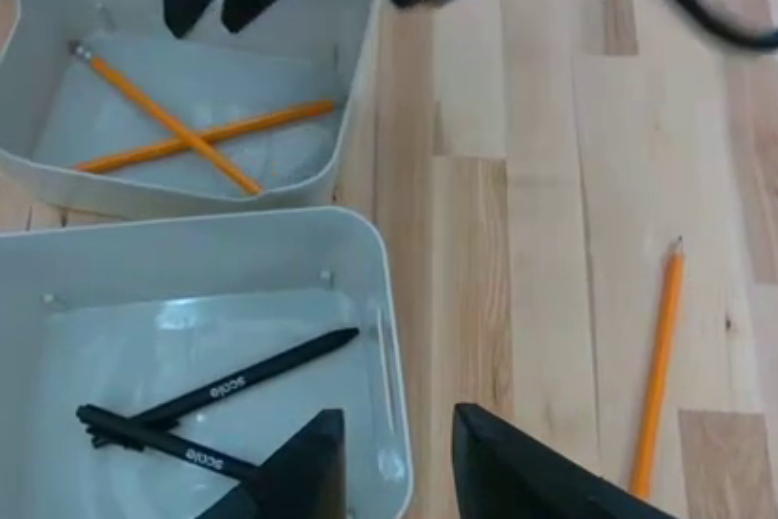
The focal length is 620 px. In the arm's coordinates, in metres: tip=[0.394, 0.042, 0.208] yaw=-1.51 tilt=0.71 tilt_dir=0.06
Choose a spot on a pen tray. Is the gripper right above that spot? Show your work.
Pen tray: at (103, 317)
Going straight down, the gripper lands at: (364, 502)
Offset right in the picture ≈ -0.138 m
Offset up in the picture ≈ 0.101 m
Picture right, in the arm's axes = (cos(yaw), sin(yaw)) = (cos(-1.51), sin(-1.51)) = (0.061, -0.998)
Picture up, in the arm's axes = (-sin(yaw), cos(yaw)) = (0.998, 0.061)
Move = offset right × picture right + offset up × picture up = -0.138 × (0.061, -0.998) + 0.101 × (0.998, 0.061) = (0.092, 0.144) m
New position = tip + move = (0.394, 0.042) + (0.092, 0.144) = (0.486, 0.186) m
Length of the move = √(0.092² + 0.144²) = 0.171 m
Lined up (within 0.02 m)? 0.171 ≥ 0.02, so no
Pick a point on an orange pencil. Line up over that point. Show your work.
Orange pencil: at (305, 110)
Going straight down, the gripper lands at: (364, 502)
Offset right in the picture ≈ -0.030 m
Offset up in the picture ≈ 0.227 m
Picture right, in the arm's axes = (cos(yaw), sin(yaw)) = (cos(-1.51), sin(-1.51)) = (0.061, -0.998)
Picture up, in the arm's axes = (-sin(yaw), cos(yaw)) = (0.998, 0.061)
Move = offset right × picture right + offset up × picture up = -0.030 × (0.061, -0.998) + 0.227 × (0.998, 0.061) = (0.225, 0.044) m
New position = tip + move = (0.394, 0.042) + (0.225, 0.044) = (0.619, 0.086) m
Length of the move = √(0.225² + 0.044²) = 0.229 m
Lined up to begin with (within 0.02 m)? 0.229 ≥ 0.02, so no
